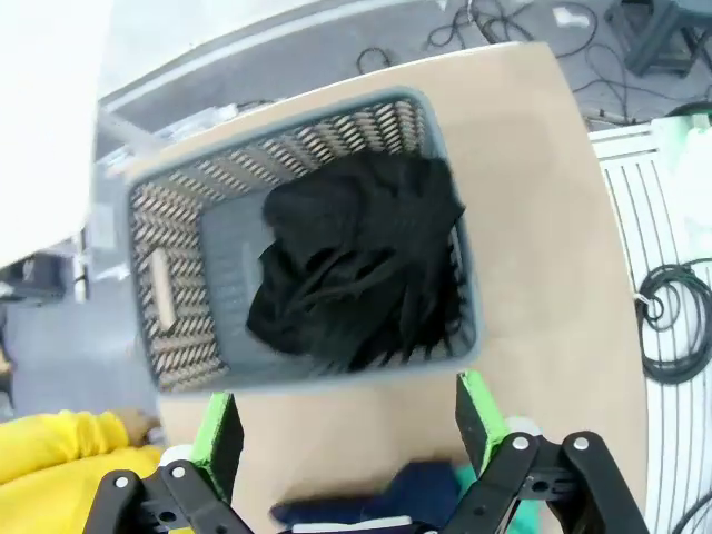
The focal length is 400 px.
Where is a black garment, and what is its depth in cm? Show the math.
Position in the image: (359, 286)
Endpoints: (350, 370), (362, 151)
Size in pixels = √((362 - 350)² + (370 - 151)²) = 219 px
Real size ≈ 17.3 cm
Depth = focal length · real size / size in pixels = 400 · 17.3 / 219 = 31.6 cm
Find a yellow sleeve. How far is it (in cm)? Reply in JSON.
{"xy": [40, 442], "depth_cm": 43.0}
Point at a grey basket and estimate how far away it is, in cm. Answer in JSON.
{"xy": [198, 230], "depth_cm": 46.4}
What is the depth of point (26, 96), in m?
0.633
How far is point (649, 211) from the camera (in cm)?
47.7
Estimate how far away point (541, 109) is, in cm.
38.7
